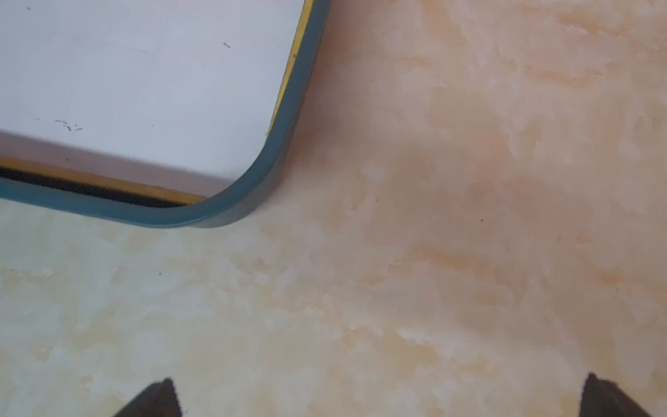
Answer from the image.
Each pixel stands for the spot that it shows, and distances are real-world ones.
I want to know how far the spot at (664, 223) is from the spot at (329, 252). 8.5 in
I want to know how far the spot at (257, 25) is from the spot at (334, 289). 6.4 in
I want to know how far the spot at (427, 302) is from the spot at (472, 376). 1.7 in
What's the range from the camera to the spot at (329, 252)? 10.1 in
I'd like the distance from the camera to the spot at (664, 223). 10.1 in
